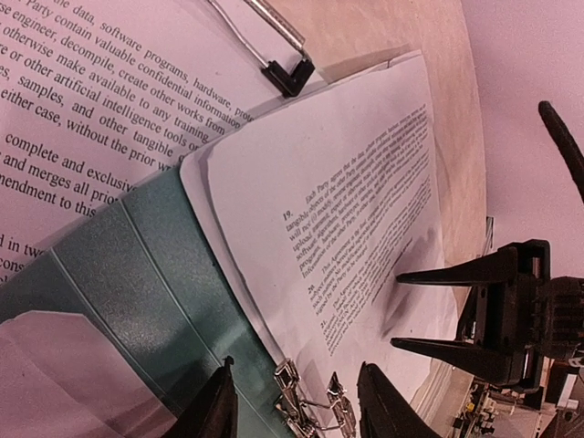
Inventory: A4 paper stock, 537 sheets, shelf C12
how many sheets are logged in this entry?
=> 537 sheets
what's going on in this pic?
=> Close-up of printed legal-style pages and metal clips, with black gripper fingers at the bottom and right edges.
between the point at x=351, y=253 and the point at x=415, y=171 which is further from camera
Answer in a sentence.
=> The point at x=415, y=171 is the more distant one.
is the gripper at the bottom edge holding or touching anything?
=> It doesn't look to be gripping anything; its fingers are apart, on either side of a silver metal clip.
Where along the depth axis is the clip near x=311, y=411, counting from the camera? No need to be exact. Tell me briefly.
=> Approximately 141 mm.
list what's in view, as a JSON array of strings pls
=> ["printed sheets of paper", "black clip with metal wire handle", "silver metal clip", "dark teal surface", "black gripper fingers"]
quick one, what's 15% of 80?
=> 12
